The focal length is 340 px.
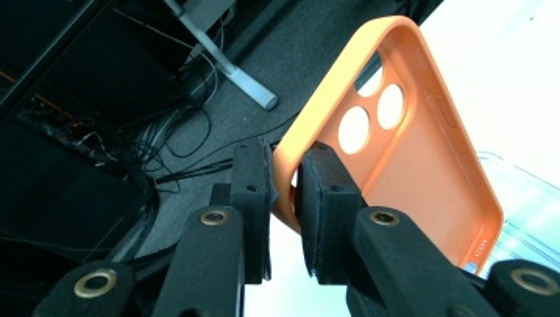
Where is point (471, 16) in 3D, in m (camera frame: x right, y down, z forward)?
(0.186, -0.138, 0.343)

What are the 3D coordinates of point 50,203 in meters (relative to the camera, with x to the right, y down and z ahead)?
(-0.783, 0.154, 1.101)

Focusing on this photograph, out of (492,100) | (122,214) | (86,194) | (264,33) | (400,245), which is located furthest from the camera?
(264,33)

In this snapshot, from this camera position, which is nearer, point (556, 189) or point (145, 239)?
point (556, 189)

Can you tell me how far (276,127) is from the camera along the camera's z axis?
50.85 inches

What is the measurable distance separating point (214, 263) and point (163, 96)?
158.7 centimetres

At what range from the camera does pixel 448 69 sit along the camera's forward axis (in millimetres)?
327

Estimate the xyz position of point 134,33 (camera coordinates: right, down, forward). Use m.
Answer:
(-0.628, -0.540, 1.440)

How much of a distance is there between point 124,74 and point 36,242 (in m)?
0.733

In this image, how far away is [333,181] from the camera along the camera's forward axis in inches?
3.26

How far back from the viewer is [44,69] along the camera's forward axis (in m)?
0.705

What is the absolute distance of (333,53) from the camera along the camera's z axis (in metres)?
1.339

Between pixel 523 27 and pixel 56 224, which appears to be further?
pixel 56 224

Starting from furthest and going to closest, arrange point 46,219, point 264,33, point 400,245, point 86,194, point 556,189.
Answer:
point 264,33
point 86,194
point 46,219
point 556,189
point 400,245

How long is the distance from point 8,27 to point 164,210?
34.40 inches

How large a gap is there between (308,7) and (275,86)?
45.1 cm

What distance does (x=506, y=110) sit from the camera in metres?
0.262

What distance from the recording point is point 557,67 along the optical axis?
0.260m

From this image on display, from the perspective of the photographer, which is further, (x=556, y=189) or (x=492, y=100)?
(x=492, y=100)

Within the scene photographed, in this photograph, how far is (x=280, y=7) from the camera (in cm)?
169.4

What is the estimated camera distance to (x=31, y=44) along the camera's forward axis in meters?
1.232

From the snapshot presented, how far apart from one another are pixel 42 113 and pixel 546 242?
167.1cm

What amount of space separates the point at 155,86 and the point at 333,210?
1535 mm
